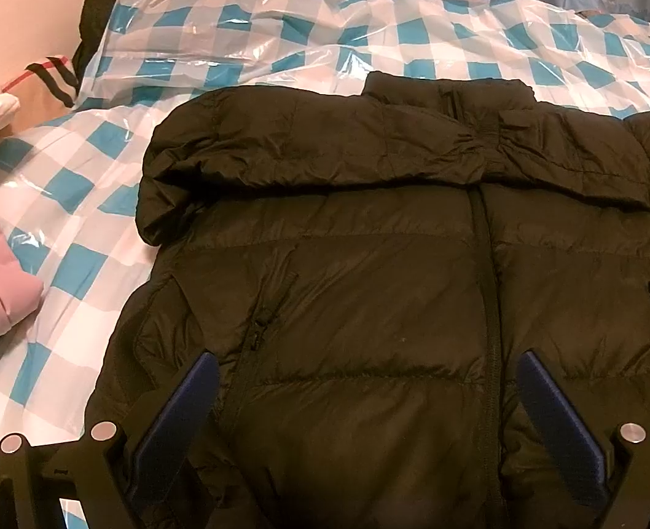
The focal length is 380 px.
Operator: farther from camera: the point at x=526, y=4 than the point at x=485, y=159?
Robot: Yep
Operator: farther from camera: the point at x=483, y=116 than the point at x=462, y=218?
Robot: Yep
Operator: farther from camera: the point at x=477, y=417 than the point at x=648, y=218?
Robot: Nope
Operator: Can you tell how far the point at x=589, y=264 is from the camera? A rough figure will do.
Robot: 23 cm
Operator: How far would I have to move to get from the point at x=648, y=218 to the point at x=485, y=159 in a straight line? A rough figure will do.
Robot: 17 cm
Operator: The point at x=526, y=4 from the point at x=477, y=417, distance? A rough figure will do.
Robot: 71 cm
